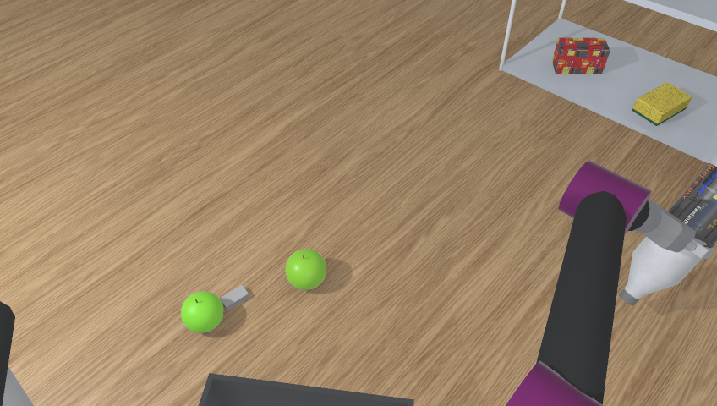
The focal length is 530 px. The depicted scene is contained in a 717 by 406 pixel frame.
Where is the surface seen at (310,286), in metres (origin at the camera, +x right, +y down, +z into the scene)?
(-0.092, 0.161, 1.024)

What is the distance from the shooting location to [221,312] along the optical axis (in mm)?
989

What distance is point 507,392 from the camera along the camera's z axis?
2.994 ft

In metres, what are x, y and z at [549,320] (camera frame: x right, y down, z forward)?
(0.199, 0.122, 0.555)

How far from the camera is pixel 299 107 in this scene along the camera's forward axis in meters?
1.43

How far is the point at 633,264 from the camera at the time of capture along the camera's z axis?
938 mm

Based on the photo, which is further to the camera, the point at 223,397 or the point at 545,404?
the point at 223,397

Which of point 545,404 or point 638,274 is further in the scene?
point 638,274

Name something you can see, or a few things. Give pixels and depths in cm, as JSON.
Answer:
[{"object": "bottle", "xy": [667, 264], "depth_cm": 89.1}, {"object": "block", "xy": [234, 298], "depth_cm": 104.0}]

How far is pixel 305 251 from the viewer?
1.03 metres

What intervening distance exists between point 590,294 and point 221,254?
784mm

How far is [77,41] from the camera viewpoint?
1688 mm

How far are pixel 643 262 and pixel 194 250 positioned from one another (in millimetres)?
869

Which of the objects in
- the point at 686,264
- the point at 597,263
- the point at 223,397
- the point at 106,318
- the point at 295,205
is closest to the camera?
the point at 597,263

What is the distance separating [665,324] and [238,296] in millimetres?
806

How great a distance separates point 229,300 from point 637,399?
2.460ft

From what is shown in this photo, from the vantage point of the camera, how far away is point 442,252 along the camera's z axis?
3.630 feet

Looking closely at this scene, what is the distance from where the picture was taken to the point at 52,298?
1.07 metres
